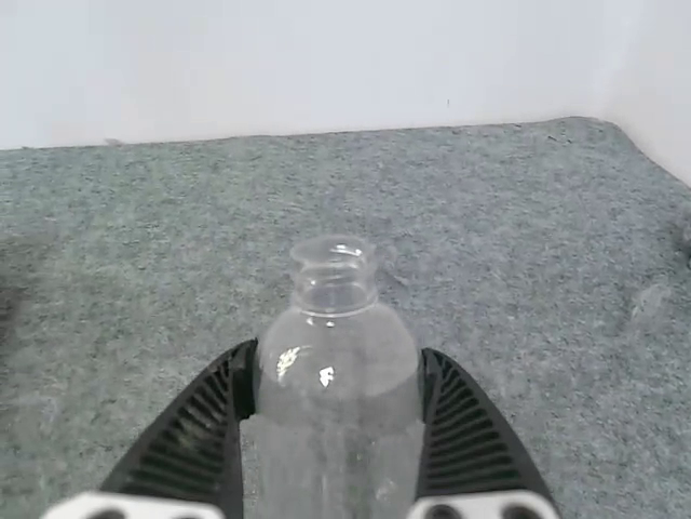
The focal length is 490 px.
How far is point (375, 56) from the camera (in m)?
0.43
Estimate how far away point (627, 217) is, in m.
0.37
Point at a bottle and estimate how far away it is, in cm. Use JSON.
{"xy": [339, 373], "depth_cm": 11.8}
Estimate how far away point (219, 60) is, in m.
0.41
